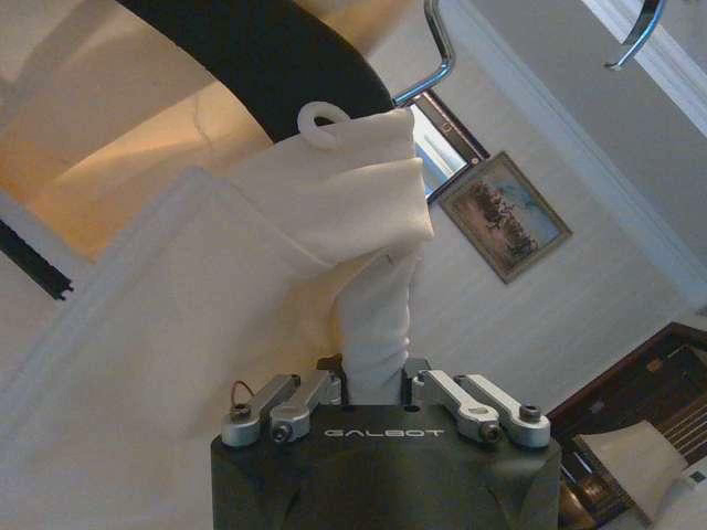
Prompt: the depth at the point at 679,194 (m)?
Response: Around 2.73 metres.

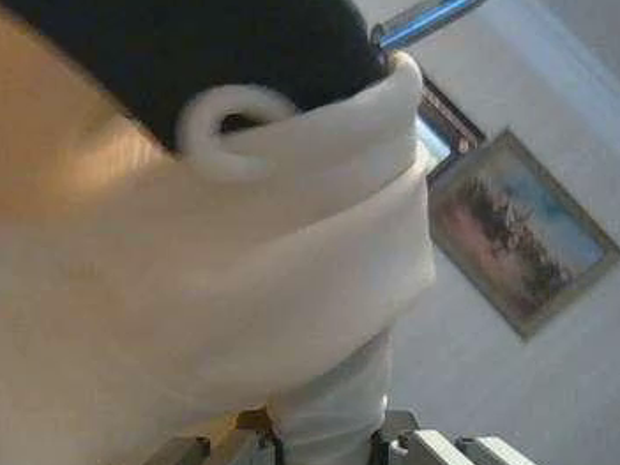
Prompt: the depth at the point at 454,303 (m)?
Response: Around 3.35 metres.

